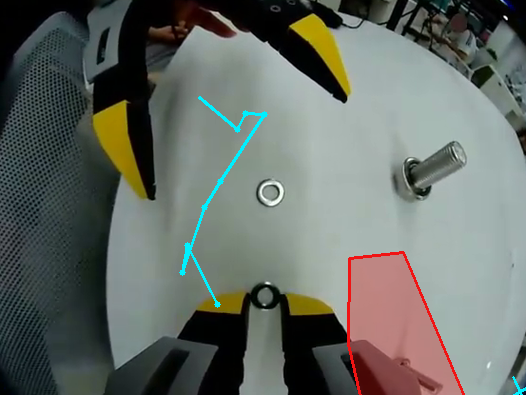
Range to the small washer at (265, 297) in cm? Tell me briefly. Looks like 11.7 centimetres.
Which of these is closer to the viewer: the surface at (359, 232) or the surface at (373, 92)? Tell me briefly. Should be the surface at (359, 232).
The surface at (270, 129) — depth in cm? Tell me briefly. 15.2 centimetres, roughly.
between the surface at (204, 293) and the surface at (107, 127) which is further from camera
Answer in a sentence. That's the surface at (204, 293).
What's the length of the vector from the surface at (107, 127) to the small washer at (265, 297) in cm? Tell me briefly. 12.9 centimetres
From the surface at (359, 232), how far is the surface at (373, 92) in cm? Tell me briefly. 15.3 centimetres
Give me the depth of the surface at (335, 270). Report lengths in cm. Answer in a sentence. It's about 12.3 centimetres away.
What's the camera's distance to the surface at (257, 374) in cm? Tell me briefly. 10.0 centimetres or so.
